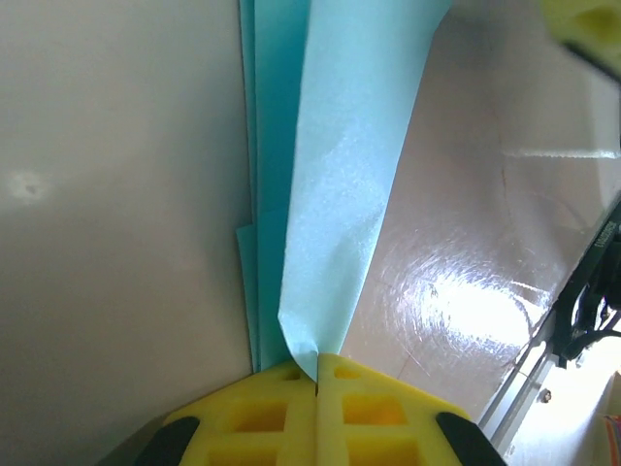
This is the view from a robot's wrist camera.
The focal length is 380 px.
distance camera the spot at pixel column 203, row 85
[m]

0.062 m

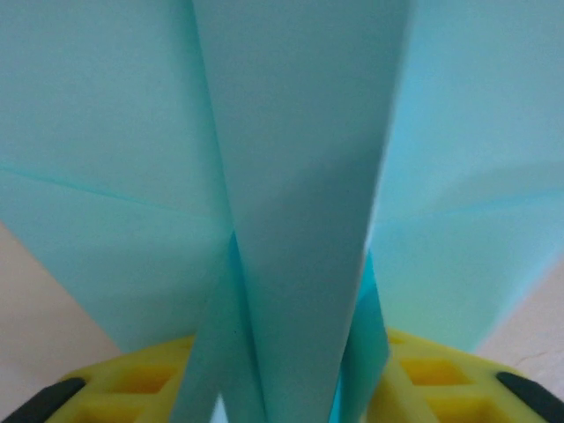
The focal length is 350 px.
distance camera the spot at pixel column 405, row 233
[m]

0.099 m

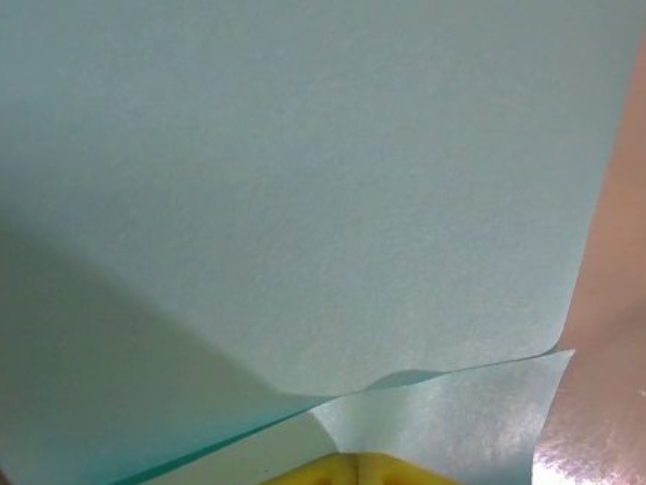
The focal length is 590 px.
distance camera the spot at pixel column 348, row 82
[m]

0.070 m

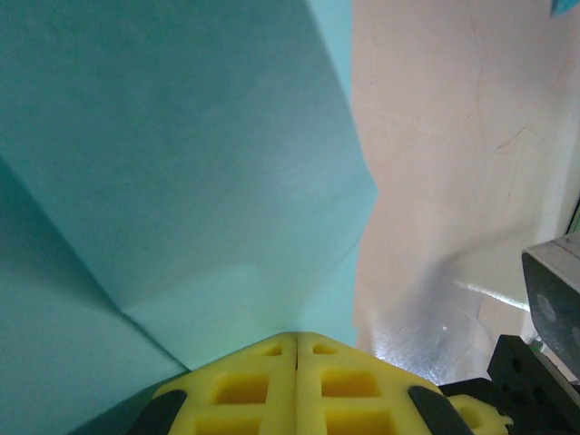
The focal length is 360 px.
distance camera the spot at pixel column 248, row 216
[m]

0.069 m

